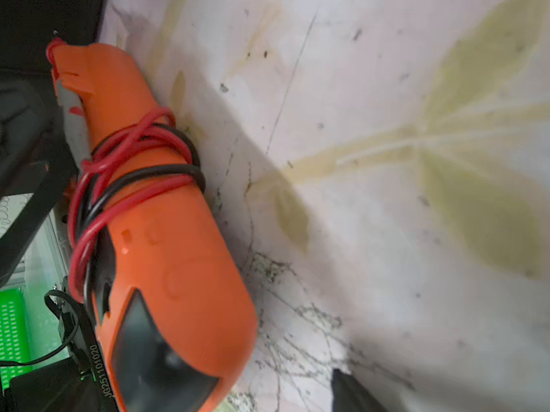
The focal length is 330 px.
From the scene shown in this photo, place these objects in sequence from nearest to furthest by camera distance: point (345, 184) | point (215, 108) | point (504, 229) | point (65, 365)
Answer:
point (504, 229) → point (345, 184) → point (215, 108) → point (65, 365)

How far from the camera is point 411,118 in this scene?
8.5 cm

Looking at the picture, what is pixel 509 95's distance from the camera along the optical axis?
74 millimetres

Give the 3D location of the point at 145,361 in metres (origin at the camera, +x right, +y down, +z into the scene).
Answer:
(-0.038, 0.042, 0.091)

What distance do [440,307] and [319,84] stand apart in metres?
0.061

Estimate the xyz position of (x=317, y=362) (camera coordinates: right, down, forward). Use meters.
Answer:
(0.012, 0.046, 0.109)

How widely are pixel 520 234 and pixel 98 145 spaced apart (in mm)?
123

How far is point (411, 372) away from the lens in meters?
0.090

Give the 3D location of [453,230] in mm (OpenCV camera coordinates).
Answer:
(37, 5, 82)

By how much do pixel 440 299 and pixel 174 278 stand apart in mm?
66

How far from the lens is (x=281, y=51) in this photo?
0.348 ft

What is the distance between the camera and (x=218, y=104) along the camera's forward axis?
0.128m

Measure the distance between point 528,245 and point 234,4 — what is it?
0.346 feet

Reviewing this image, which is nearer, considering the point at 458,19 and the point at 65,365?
the point at 458,19

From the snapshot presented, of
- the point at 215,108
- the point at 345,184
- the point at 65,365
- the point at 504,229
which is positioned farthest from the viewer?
the point at 65,365

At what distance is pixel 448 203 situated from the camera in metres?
0.082

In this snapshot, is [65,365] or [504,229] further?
[65,365]

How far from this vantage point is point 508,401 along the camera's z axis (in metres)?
0.079

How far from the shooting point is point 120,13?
175mm

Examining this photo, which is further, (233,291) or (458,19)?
(233,291)

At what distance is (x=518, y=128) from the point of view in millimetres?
73

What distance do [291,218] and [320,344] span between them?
38mm
